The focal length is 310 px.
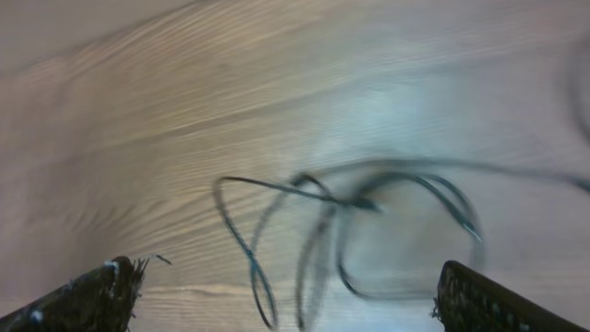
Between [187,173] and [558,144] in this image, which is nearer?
[558,144]

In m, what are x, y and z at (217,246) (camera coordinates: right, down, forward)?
(-0.101, 0.105, 0.396)

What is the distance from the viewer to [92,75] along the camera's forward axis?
458mm

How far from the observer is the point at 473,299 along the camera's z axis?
8.0cm

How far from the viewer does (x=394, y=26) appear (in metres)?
0.336

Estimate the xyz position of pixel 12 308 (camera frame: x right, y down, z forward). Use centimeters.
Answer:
(-46.7, 23.5, 49.9)

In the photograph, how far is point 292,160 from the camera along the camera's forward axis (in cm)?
36.8

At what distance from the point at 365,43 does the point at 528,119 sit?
0.598 feet

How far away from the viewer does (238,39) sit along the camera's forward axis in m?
0.389

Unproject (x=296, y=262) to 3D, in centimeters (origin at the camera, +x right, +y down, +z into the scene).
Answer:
(0.2, 11.6, 36.6)

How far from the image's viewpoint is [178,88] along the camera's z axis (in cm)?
41.4

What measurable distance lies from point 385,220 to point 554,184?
0.162 metres

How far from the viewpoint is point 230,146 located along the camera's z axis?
391mm

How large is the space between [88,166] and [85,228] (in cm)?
9.5

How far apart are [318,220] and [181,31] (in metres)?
0.313

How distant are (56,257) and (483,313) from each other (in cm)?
59.1

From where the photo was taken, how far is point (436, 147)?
0.323 meters

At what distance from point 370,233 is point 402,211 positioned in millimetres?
43

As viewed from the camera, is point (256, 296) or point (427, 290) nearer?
point (427, 290)

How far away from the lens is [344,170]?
1.150ft

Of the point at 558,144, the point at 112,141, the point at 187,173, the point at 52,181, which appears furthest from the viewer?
the point at 52,181

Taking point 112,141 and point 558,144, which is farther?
point 112,141

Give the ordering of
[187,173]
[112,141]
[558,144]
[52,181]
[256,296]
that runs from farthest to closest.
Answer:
[52,181]
[112,141]
[187,173]
[256,296]
[558,144]
